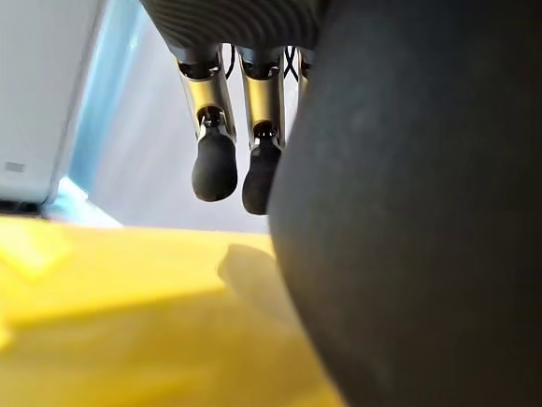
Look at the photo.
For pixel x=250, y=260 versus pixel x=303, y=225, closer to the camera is pixel x=303, y=225.
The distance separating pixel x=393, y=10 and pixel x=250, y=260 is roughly 0.10 m.
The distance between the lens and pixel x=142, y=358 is 0.09 m.
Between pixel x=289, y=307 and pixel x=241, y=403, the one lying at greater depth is pixel x=289, y=307.
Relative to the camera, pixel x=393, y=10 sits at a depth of 0.05 m.
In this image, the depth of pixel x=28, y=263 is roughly 0.12 m.
